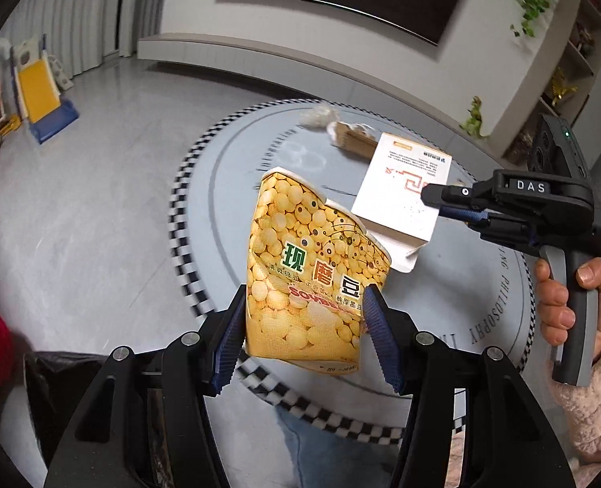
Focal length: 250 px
### Depth of point column 154, row 115 from the viewer? Use millimetres.
The depth of point column 154, row 115 is 1104 mm.

### How much extra distance from the camera does point column 198, row 102 have compared with point column 390, row 152? Use millimetres.
The range offset of point column 198, row 102 beyond point column 390, row 152 is 1083 mm.

### Which has the larger distance to the camera, point column 194, row 283 or point column 313, row 130?
Between point column 194, row 283 and point column 313, row 130, the greater distance from the camera belongs to point column 313, row 130.

### Estimate, in the real 3D scene, the distance from point column 154, row 115 to point column 313, row 130. Use millimetres.
The direct distance between point column 154, row 115 and point column 313, row 130 works out to 1175 mm.

### Compute the depth of point column 179, row 201 in camera coordinates. Use millimetres.
Relative to the camera, point column 179, row 201 sits at a depth of 294 mm.

### Estimate the camera's range to point column 506, row 307. Use millimetres.
Point column 506, row 307 sits 328 mm from the camera.

